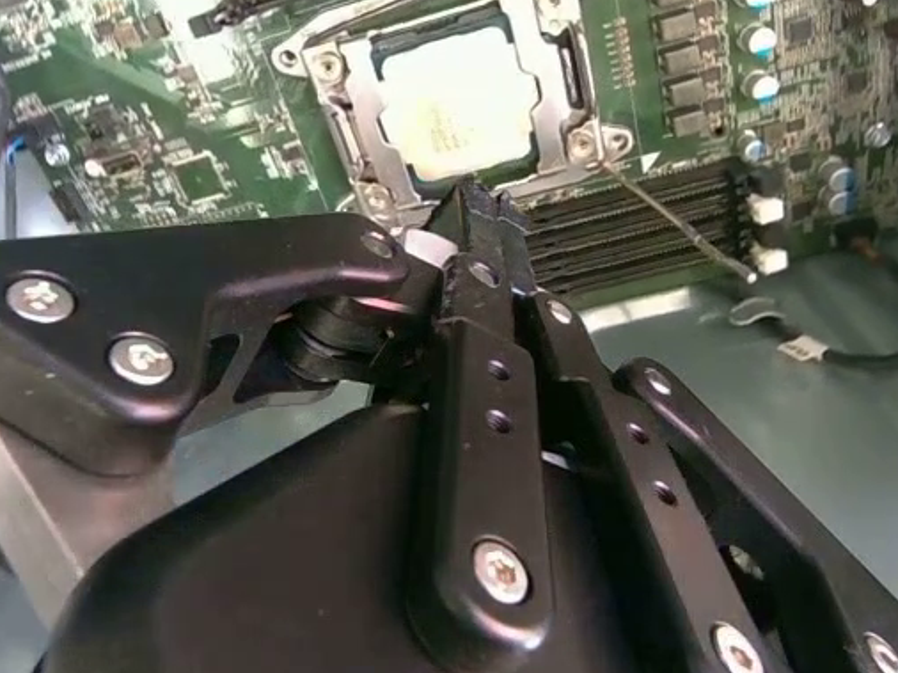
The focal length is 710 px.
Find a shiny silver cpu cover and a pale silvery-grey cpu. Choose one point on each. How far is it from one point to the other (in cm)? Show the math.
Shiny silver cpu cover: at (350, 125), depth ~ 22.3 cm
Pale silvery-grey cpu: at (460, 110), depth ~ 21.8 cm
Offset in the image plane ~ 3.5 cm
Depth offset = 22.3 - 21.8 = 0.5 cm
Total distance = sqrt(offset in the image plane**2 + depth offset**2) = sqrt(3.5**2 + 0.5**2) = 3.5 cm
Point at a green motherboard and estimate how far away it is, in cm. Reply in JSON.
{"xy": [77, 73], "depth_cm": 22.2}
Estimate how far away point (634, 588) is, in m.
0.072
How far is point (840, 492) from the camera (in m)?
0.179
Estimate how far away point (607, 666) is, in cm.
6.6
